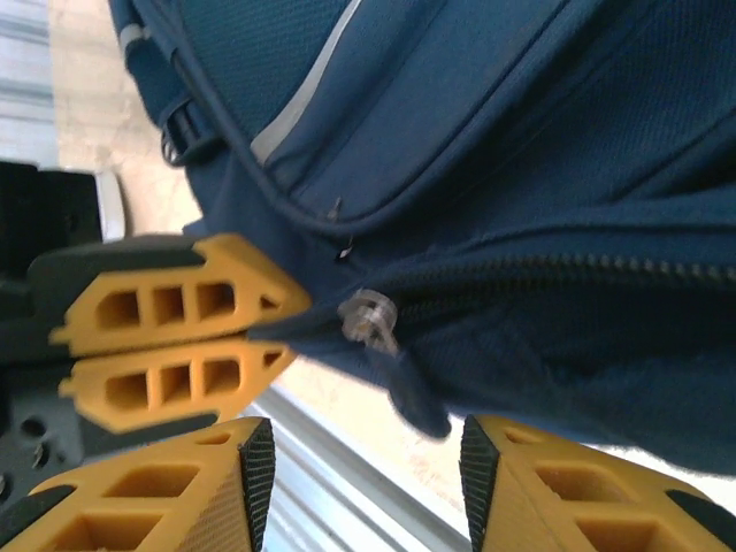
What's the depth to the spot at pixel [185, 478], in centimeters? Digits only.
7.2
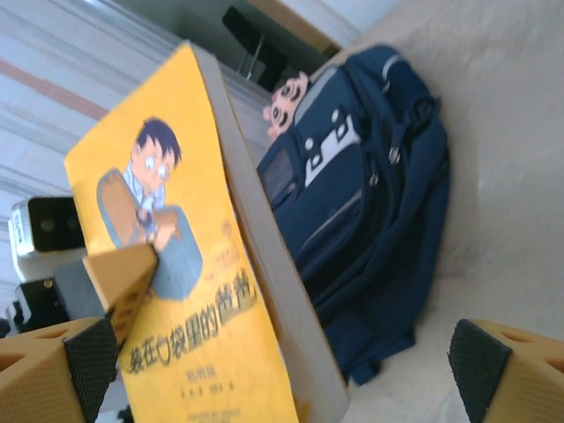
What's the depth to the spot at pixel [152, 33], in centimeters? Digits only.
80.6
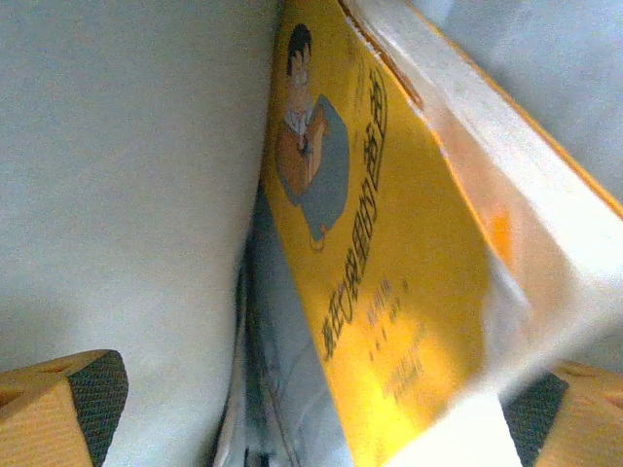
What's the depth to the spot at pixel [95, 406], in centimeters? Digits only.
8.3
